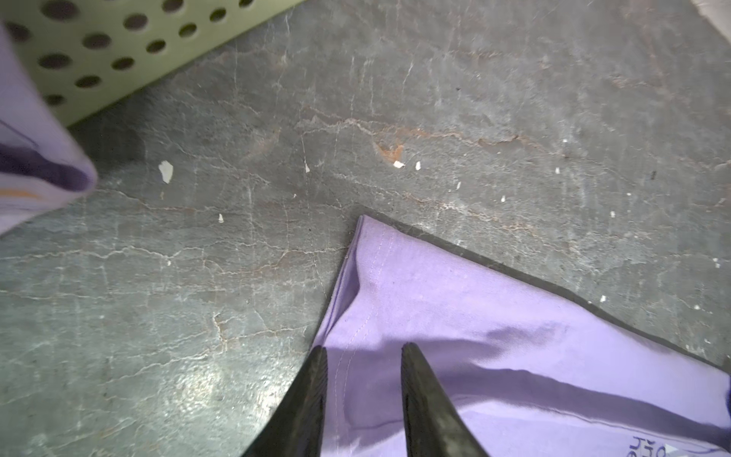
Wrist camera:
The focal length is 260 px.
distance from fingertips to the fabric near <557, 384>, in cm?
19.1 cm.
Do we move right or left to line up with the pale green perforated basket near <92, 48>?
Left.
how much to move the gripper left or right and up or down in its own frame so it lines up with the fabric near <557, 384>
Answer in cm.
14.8 cm to the right, 10.6 cm down.
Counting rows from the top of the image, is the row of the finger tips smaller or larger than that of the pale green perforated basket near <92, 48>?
Larger.
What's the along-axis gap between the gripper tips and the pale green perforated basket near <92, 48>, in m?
0.050 m.
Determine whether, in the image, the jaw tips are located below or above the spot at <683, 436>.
Above.
